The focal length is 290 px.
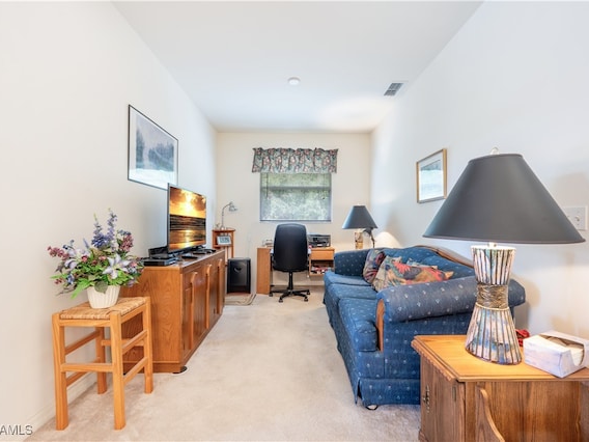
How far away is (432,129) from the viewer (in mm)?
2664

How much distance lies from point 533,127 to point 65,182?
8.41ft

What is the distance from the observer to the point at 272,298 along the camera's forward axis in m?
3.97

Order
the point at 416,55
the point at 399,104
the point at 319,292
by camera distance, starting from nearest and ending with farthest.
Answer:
1. the point at 416,55
2. the point at 399,104
3. the point at 319,292

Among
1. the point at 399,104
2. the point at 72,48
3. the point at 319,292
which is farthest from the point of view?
the point at 319,292

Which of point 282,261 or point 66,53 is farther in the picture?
point 282,261

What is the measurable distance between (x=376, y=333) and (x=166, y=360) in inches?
56.1

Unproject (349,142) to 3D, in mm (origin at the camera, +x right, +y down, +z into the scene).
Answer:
(919, -1297, 4808)

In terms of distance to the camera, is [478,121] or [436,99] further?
[436,99]

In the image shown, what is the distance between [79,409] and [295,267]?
258cm

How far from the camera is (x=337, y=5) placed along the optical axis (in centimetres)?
193

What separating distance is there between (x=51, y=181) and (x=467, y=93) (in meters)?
2.71

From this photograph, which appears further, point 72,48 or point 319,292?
point 319,292

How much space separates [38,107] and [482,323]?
2236mm

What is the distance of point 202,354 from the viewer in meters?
2.27

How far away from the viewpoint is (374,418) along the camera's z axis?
154 centimetres

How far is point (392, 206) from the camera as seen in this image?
3.72 metres

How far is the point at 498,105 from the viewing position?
5.93 ft

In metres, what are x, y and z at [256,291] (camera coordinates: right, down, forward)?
(-0.56, 1.03, 4.26)

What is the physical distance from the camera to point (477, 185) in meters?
1.05

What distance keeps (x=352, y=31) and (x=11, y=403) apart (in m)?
2.96

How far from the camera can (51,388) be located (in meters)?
1.52

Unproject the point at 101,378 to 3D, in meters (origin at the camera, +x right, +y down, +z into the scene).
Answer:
(-1.16, 0.94, 1.72)
